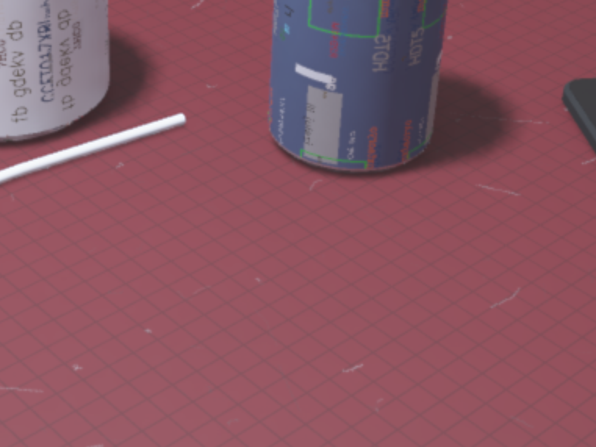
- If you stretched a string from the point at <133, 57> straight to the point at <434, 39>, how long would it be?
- ~15.1 centimetres.
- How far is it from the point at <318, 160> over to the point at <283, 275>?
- ~6.6 centimetres.
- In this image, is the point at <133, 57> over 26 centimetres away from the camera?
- Yep.
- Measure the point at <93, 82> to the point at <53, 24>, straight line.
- ~3.9 centimetres.
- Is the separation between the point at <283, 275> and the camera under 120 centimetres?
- Yep.
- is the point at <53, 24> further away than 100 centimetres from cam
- Nope.
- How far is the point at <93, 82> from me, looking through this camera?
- ~57.1 centimetres.
